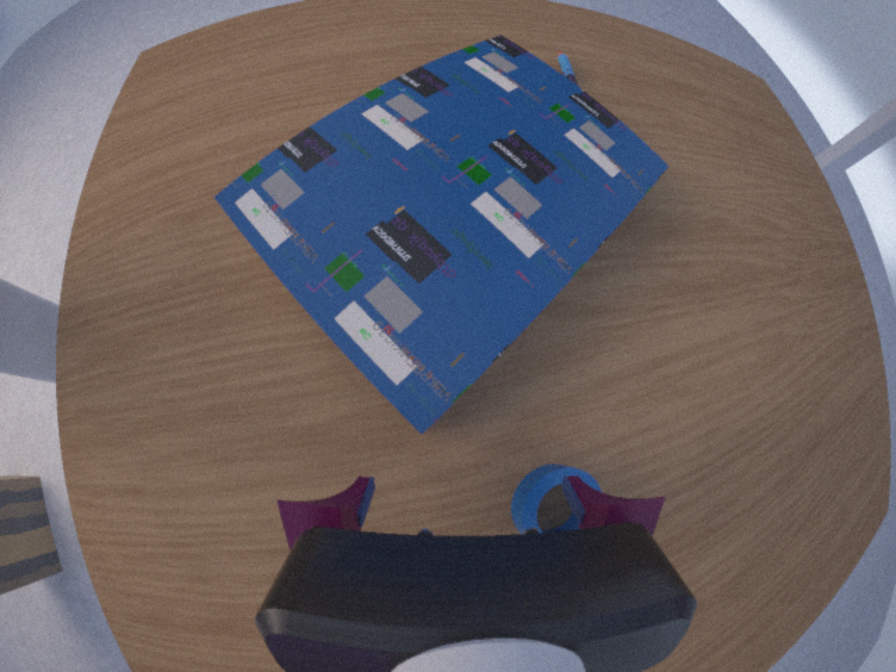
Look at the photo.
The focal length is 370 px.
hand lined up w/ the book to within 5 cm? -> No
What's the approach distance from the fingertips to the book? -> That'd be 4.3 cm.
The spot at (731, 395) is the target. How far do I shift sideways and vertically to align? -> 20.8 cm right and 1.2 cm up should do it.
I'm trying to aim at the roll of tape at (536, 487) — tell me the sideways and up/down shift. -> Move the gripper 3.5 cm right and 1.0 cm down.
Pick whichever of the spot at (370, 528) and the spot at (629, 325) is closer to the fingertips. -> The spot at (370, 528) is the nearer one.
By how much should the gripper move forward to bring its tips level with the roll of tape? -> Approx. 1.1 cm.
